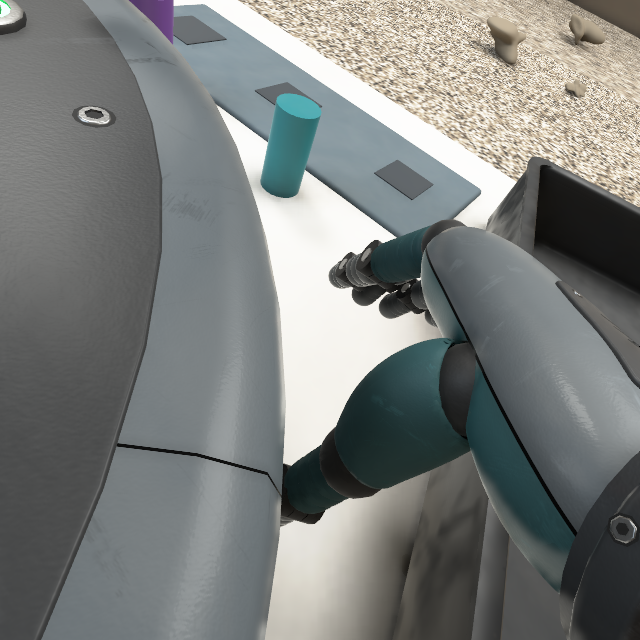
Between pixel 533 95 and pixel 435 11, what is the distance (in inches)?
16.83

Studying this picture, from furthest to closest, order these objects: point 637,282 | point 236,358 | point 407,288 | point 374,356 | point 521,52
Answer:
point 521,52 → point 637,282 → point 374,356 → point 407,288 → point 236,358

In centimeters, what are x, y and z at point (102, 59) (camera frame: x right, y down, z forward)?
(-5.5, -6.6, 10.8)

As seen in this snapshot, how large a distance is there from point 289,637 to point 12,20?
280 mm

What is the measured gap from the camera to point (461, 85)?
33.49 inches

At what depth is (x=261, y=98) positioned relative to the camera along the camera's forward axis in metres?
0.56

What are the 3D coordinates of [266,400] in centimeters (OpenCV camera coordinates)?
(-0.9, 1.3, 6.9)

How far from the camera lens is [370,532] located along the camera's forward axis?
27.2 cm

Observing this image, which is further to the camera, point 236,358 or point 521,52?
point 521,52

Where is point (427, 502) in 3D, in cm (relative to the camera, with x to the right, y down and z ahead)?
(7.1, 12.0, 27.8)

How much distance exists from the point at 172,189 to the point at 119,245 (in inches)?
0.79

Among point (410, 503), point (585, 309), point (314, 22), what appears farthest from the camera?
point (314, 22)

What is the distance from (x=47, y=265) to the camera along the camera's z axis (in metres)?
0.07

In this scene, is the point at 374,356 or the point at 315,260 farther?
the point at 315,260

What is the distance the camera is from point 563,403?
0.07m

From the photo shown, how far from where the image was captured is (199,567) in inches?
1.99

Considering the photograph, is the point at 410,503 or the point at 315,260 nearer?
the point at 410,503

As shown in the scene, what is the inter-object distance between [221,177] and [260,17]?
0.83 meters

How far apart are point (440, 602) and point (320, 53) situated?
81.4cm

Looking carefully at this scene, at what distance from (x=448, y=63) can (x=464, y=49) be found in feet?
0.49

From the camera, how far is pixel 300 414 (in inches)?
12.15

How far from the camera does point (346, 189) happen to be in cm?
49.0

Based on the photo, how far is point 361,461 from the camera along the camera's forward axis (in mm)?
112
